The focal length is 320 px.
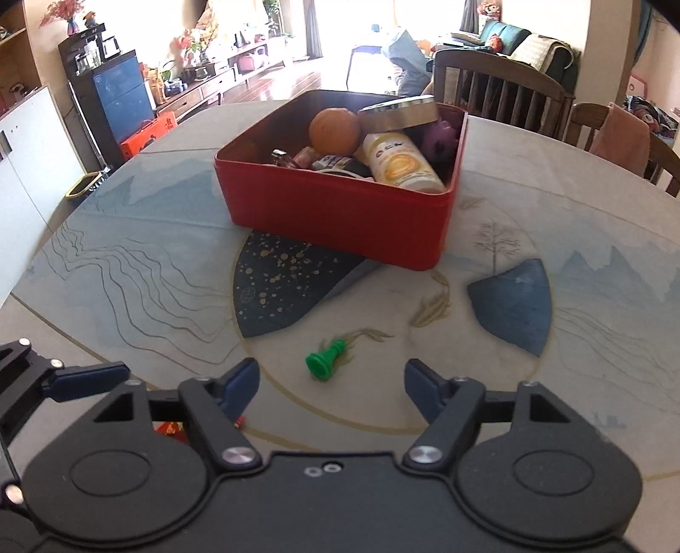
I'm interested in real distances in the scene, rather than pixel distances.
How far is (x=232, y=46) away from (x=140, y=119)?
66.29 inches

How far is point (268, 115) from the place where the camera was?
26.2 centimetres

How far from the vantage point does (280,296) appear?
0.210 m

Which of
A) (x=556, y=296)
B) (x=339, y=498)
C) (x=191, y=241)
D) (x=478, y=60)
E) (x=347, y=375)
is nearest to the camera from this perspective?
(x=339, y=498)

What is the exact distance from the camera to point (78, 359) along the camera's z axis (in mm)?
182

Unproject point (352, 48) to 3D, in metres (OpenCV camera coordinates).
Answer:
(0.173, -2.296, 2.365)

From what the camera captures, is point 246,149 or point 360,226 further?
point 246,149

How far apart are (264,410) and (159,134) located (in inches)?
91.12

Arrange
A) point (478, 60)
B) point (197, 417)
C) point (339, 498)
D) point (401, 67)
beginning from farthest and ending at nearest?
1. point (401, 67)
2. point (478, 60)
3. point (197, 417)
4. point (339, 498)

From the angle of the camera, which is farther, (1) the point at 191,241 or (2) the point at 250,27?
(2) the point at 250,27

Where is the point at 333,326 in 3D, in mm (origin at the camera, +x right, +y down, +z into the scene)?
(-1, 22, 194)

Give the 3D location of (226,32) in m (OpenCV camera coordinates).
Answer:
(-1.146, -2.727, 2.361)

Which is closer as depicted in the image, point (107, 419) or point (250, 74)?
point (107, 419)

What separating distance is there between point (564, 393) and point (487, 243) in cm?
13.1

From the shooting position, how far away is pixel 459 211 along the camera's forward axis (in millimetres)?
254

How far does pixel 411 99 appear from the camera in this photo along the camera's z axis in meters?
0.231

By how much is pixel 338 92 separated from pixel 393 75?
98.35 inches

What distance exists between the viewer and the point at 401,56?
5.659 feet

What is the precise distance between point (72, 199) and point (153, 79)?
1.192 meters

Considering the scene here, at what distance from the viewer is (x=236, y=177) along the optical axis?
215mm

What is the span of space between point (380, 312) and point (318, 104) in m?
0.260

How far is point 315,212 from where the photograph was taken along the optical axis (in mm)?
211

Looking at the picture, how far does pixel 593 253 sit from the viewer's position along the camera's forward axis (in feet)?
0.717
